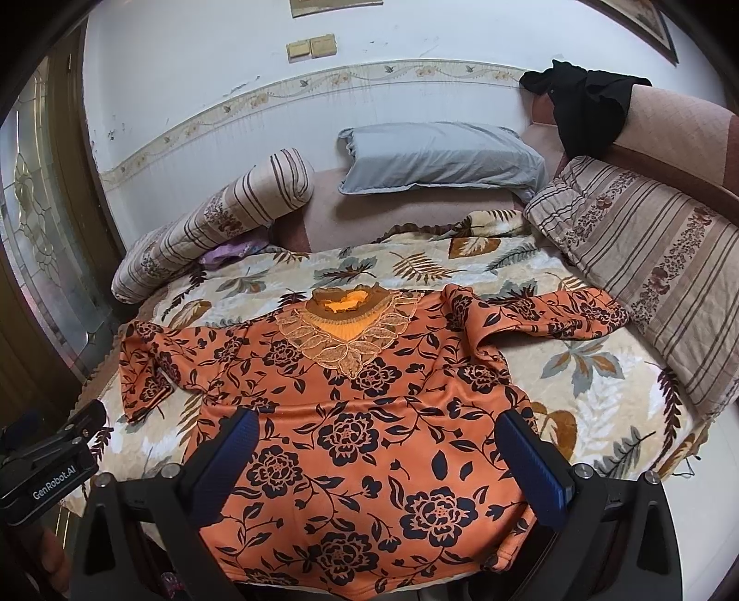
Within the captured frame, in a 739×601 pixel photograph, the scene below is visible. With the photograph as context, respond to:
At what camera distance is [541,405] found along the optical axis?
0.321 metres

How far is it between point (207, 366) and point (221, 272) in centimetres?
39.4

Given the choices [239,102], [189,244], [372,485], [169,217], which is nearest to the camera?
[372,485]

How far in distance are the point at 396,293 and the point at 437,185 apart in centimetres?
35.1

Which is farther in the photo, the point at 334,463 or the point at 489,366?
the point at 489,366

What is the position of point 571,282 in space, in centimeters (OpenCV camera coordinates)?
(43.6, -9.5, 51.5)

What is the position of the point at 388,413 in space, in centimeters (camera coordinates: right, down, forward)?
(1.7, 10.7, 33.4)

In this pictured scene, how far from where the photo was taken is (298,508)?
25.8 centimetres

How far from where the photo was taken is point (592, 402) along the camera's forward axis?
0.980 ft

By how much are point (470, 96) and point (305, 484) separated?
3.912 feet

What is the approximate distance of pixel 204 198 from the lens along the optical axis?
2.988 ft

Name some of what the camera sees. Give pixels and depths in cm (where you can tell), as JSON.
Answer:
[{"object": "leaf-patterned quilted bedspread", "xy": [601, 384], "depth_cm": 31.4}, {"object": "striped cushion", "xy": [656, 259]}, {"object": "grey pillow", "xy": [439, 157], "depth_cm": 61.1}]

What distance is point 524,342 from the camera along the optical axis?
1.359ft

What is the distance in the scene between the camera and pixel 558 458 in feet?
0.237

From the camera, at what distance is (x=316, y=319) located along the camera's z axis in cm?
52.7

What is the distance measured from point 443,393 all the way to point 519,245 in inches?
20.89

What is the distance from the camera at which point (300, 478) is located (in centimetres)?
28.5

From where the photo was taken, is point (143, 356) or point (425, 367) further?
point (143, 356)
